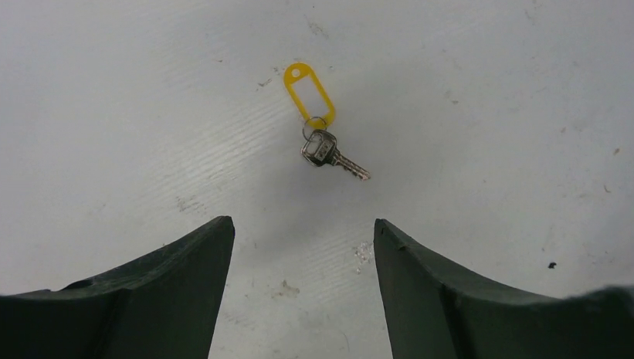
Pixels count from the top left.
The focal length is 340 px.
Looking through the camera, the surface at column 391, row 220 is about 0.251 m away.
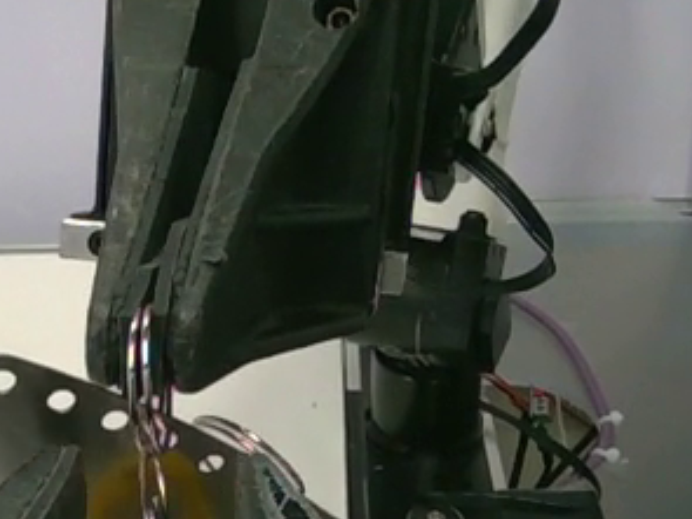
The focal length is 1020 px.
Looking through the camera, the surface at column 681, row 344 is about 0.707 m away.
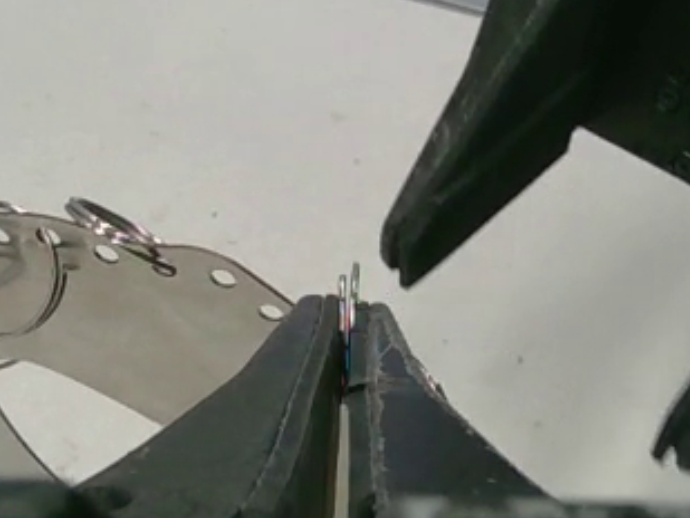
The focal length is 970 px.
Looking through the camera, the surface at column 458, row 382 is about 0.529 m away.
